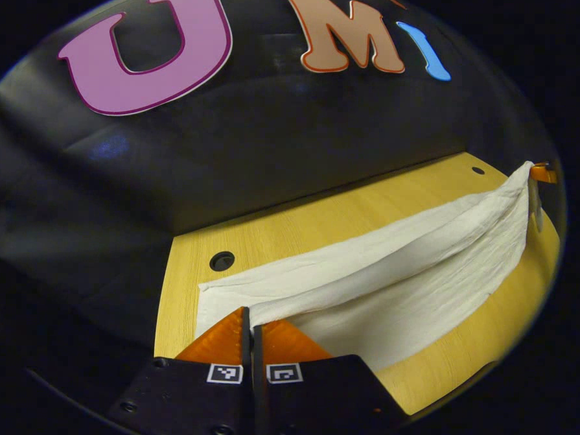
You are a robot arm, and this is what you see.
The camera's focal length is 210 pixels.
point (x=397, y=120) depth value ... 272 mm.
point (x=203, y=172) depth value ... 271 mm.
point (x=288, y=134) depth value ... 262 mm.
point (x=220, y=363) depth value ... 66 mm.
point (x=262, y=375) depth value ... 60 mm.
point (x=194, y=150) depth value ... 242 mm.
